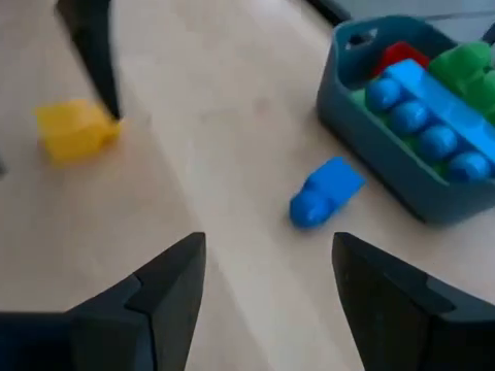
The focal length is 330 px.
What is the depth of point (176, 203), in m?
0.25
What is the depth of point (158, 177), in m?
0.26
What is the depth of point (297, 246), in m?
0.25
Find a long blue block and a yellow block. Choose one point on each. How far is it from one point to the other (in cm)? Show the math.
Long blue block: at (454, 112), depth ≈ 28.1 cm
Yellow block: at (77, 128), depth ≈ 24.5 cm
Offset in the image plane ≈ 30.3 cm
Depth offset = 28.1 − 24.5 = 3.6 cm
Distance = √(offset in the image plane² + depth offset²) = √(30.3² + 3.6²) = 30.5 cm
